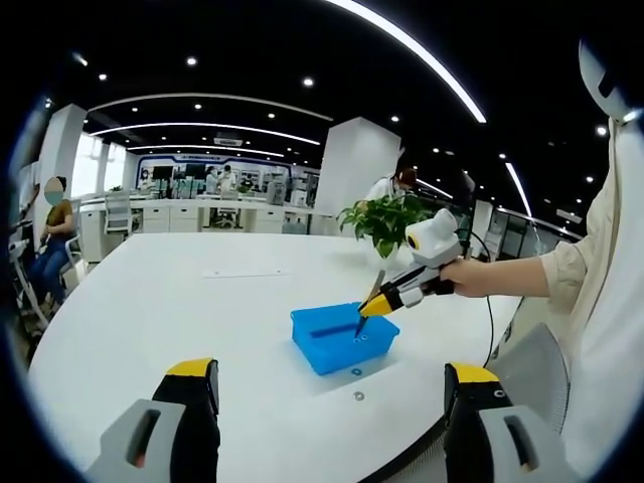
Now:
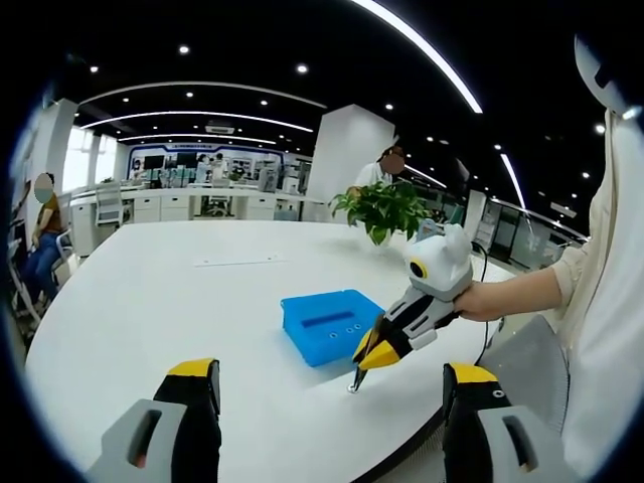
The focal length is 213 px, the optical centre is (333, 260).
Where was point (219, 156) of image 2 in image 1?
[227, 168]
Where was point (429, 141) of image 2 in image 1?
[435, 152]
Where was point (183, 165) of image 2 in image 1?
[192, 176]
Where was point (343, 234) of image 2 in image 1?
[351, 248]
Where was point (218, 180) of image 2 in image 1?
[227, 192]
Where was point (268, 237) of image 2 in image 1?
[277, 251]
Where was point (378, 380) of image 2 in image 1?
[384, 388]
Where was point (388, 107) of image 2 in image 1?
[394, 119]
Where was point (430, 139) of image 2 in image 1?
[436, 150]
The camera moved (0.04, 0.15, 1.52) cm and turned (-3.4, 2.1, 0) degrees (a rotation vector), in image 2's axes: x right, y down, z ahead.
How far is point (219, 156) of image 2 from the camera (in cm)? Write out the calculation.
In image 1: (227, 168)
Lens distortion: too large to triangulate
Depth ≈ 427.5 cm
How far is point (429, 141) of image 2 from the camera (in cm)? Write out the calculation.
In image 1: (435, 152)
Lens distortion: too large to triangulate
Depth ≈ 350.7 cm
